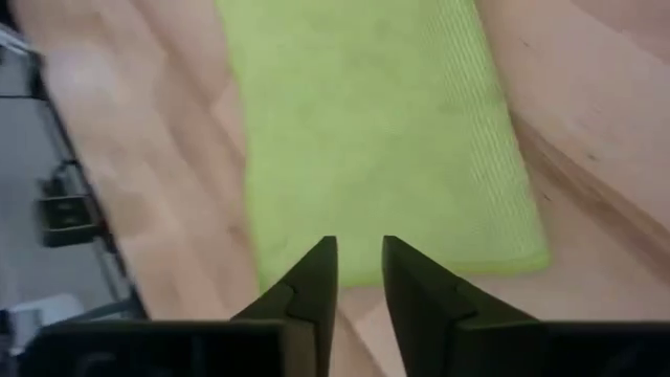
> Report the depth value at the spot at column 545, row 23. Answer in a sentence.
That's 0.145 m.
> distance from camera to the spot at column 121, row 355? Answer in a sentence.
The camera is 0.036 m from the spot at column 121, row 355.
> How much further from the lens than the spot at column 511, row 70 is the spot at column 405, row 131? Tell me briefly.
About 0.028 m.
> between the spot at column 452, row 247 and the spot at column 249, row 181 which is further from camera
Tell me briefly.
The spot at column 249, row 181, by depth.
